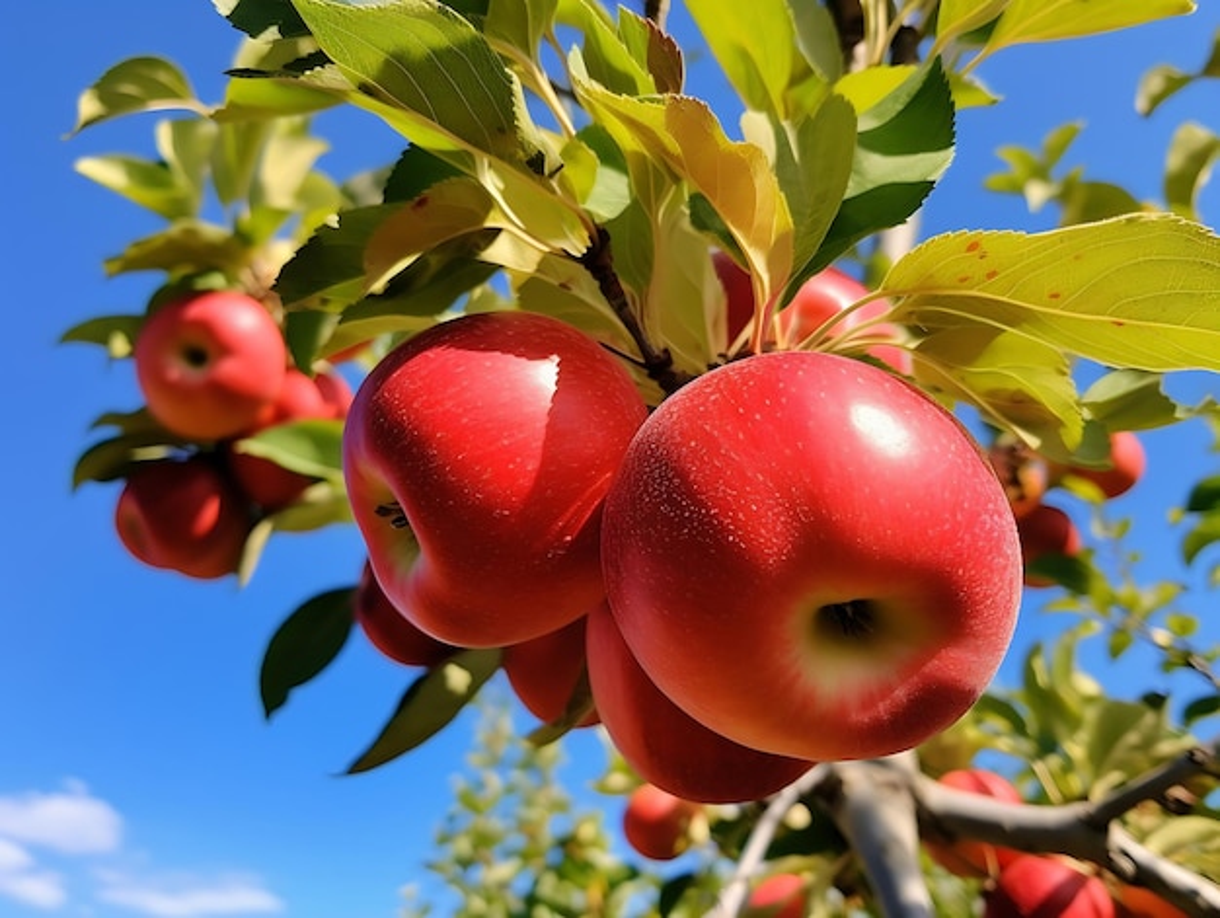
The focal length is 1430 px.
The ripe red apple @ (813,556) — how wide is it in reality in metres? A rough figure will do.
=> around 0.07 metres
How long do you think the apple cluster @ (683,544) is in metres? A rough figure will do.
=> around 0.12 metres
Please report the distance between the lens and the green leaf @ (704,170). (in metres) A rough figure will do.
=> around 0.28 metres
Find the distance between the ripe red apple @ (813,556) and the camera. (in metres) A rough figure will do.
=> around 0.24 metres
